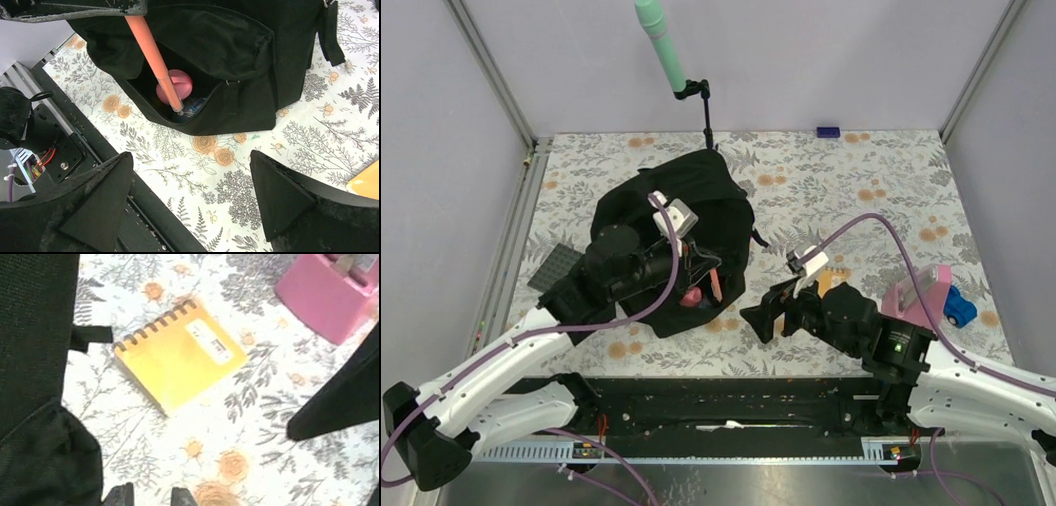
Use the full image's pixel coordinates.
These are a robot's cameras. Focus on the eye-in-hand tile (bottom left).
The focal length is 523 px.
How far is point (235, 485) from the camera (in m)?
0.445
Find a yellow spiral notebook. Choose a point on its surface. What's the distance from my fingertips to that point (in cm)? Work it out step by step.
Where the fingertips would meet: pixel (154, 500), depth: about 14.9 cm
Yellow spiral notebook: pixel (179, 356), depth: about 48.3 cm
Ahead = object depth - fingertip depth = 48.3 - 14.9 = 33.4 cm
Right of the fingertips: about 1.8 cm
Down from the fingertips: about -9.1 cm
Total distance = sqrt(ahead^2 + right^2 + down^2) = sqrt(33.4^2 + 1.8^2 + (-9.1)^2) = 34.7 cm
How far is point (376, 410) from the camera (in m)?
0.246
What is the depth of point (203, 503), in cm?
43.3
